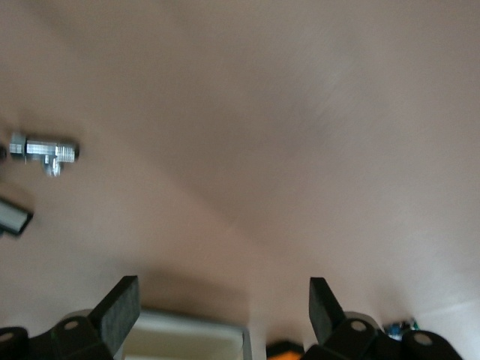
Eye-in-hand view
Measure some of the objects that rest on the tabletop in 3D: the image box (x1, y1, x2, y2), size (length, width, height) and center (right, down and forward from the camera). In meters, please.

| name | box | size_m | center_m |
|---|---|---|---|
| silver metal pipe fitting | [10, 133, 80, 177] | [0.061, 0.039, 0.023] | [-0.200, -0.025, 0.303] |

